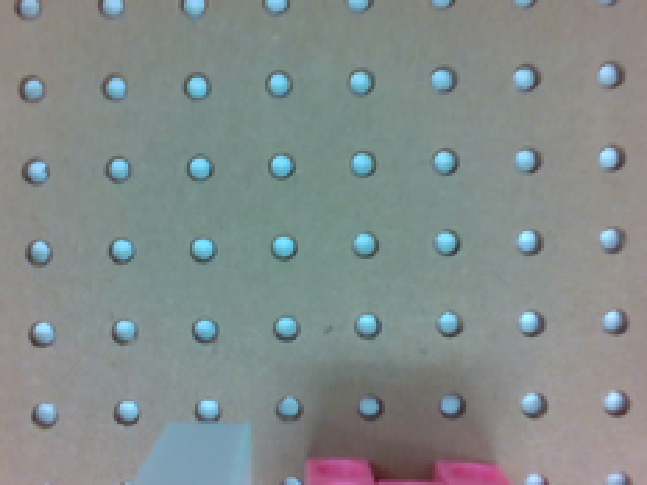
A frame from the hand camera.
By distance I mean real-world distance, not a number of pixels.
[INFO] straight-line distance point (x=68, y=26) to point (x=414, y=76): 107 mm
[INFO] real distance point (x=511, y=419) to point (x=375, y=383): 44 mm
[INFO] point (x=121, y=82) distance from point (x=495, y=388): 150 mm
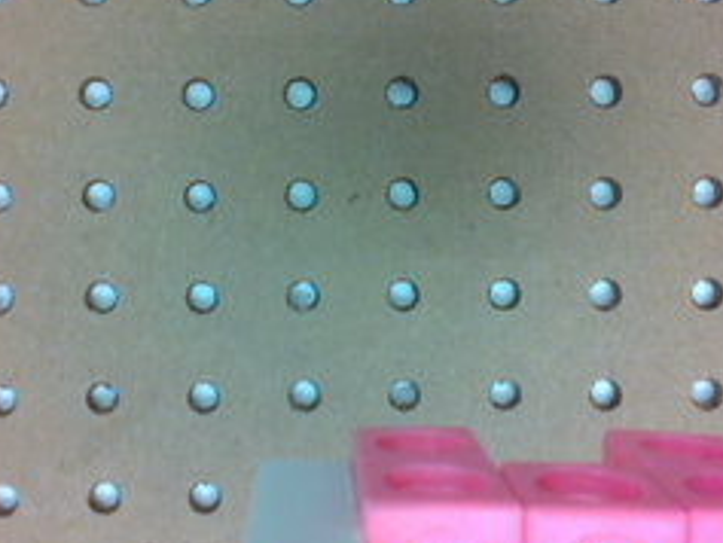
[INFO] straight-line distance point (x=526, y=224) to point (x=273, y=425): 82 mm
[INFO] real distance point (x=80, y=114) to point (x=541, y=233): 118 mm
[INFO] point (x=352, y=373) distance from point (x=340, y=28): 86 mm
